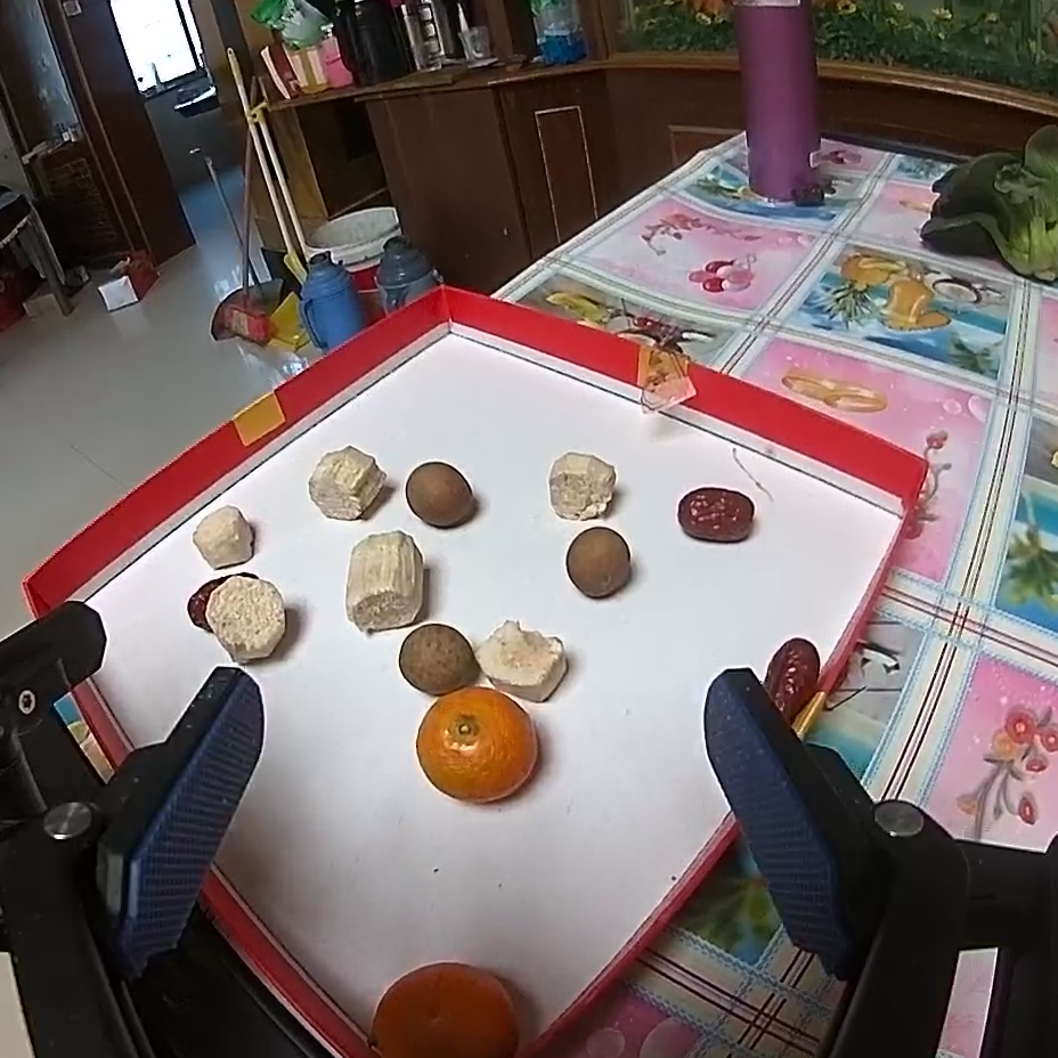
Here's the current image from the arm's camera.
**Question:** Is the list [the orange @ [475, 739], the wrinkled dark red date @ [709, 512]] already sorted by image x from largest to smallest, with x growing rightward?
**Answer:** No.

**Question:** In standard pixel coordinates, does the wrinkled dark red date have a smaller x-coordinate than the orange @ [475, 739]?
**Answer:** No.

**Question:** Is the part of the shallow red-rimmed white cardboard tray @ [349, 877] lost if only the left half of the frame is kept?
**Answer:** No.

